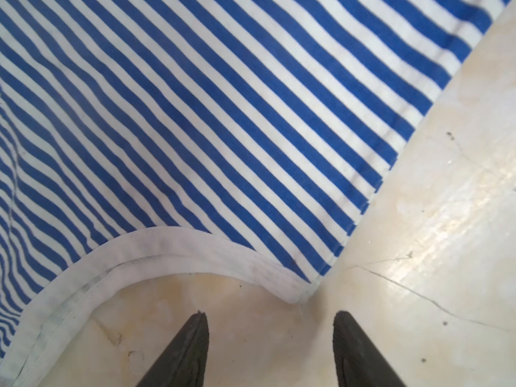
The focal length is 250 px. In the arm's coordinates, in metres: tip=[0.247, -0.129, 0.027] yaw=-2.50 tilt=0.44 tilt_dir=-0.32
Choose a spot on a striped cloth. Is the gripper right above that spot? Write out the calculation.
Striped cloth: at (212, 105)
Going straight down, the gripper lands at: (277, 300)
Gap right in the picture ~ -0.030 m
Gap up in the picture ~ 0.082 m
Picture right, in the arm's axes = (cos(yaw), sin(yaw)) = (cos(-2.50), sin(-2.50)) = (-0.801, -0.598)
Picture up, in the arm's axes = (-sin(yaw), cos(yaw)) = (0.598, -0.801)
Move = gap right * picture right + gap up * picture up = -0.030 * (-0.801, -0.598) + 0.082 * (0.598, -0.801) = (0.073, -0.048) m
New position = tip + move = (0.247, -0.129) + (0.073, -0.048) = (0.320, -0.177) m
Distance to move = sqrt(0.073**2 + (-0.048)**2) = 0.087 m
Lined up (within 0.02 m)? 0.087 >= 0.02, so no
